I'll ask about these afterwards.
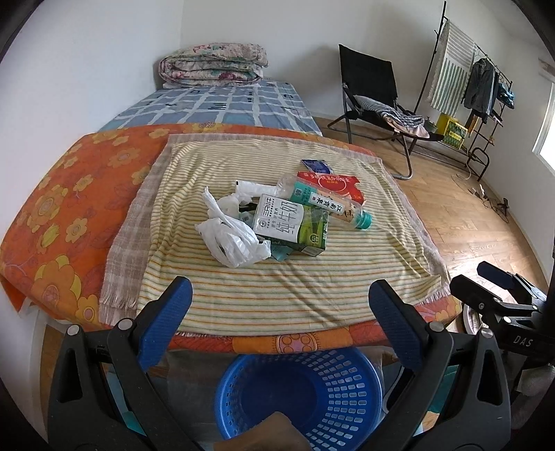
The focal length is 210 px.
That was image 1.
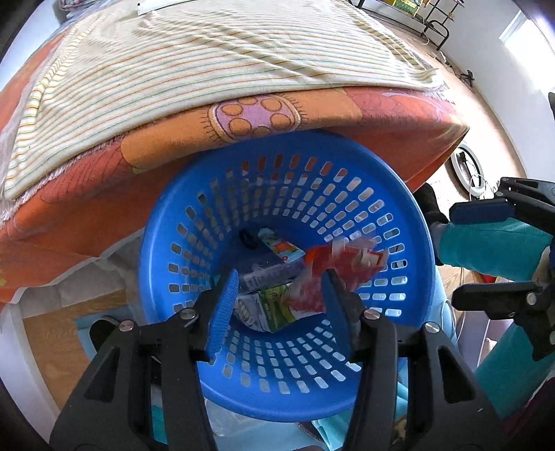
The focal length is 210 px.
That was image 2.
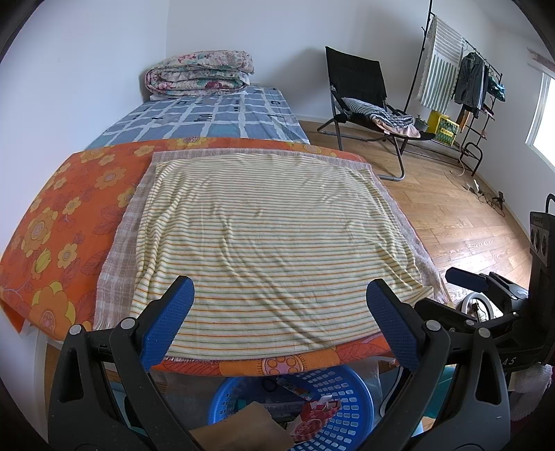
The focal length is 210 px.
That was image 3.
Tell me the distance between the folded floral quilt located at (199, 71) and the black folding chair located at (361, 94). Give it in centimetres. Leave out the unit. 119.9
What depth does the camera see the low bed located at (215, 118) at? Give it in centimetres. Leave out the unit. 86.5
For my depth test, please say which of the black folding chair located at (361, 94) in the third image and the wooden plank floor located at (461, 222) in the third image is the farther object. black folding chair
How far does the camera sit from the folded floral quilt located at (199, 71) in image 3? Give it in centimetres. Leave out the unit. 108.5
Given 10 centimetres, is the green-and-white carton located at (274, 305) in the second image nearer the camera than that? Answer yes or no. No
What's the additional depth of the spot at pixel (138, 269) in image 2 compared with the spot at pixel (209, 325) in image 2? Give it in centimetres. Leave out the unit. 5.5
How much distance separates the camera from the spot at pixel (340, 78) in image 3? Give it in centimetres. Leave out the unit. 135.0
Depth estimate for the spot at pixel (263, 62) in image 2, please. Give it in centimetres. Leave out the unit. 12.5
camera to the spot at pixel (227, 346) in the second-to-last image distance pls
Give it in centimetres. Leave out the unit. 20.5
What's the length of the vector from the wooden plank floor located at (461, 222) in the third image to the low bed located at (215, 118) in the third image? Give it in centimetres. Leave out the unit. 164.1
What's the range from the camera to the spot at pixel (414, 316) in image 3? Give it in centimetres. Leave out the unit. 7.1
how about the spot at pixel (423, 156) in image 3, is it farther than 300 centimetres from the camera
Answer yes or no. No
